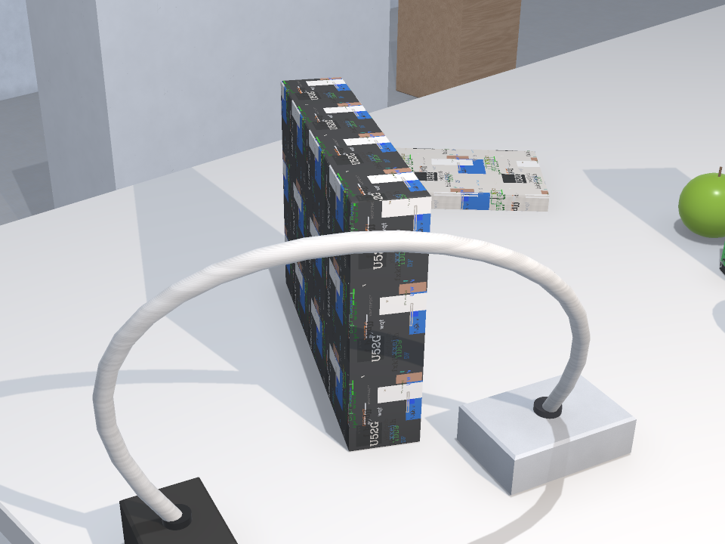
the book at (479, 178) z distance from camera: 114.5 centimeters
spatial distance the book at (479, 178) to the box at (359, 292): 50.4 centimeters
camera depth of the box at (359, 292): 67.4 centimeters
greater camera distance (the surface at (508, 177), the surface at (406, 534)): the surface at (508, 177)
